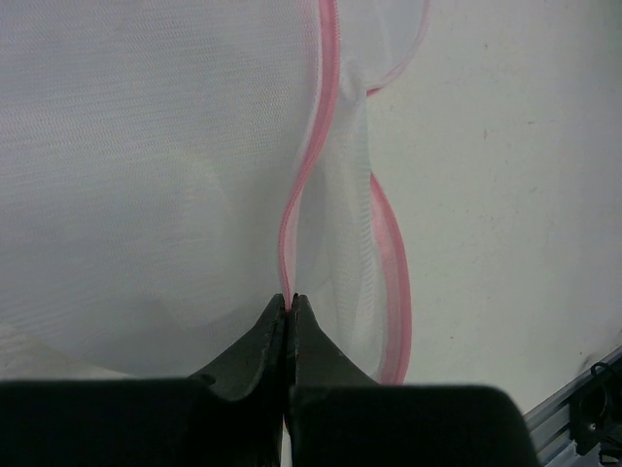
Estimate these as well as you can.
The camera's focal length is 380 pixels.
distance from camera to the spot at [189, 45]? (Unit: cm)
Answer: 17.8 centimetres, roughly.
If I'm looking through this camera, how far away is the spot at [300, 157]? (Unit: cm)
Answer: 21.0 centimetres from the camera.
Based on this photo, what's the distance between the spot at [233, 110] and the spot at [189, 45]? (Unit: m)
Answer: 0.035 metres or so.
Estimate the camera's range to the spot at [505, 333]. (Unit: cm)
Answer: The camera is 33.5 centimetres from the spot at [505, 333].
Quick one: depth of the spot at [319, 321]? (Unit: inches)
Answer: The spot at [319, 321] sits about 9.1 inches away.
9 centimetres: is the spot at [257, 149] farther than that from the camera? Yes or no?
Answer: yes
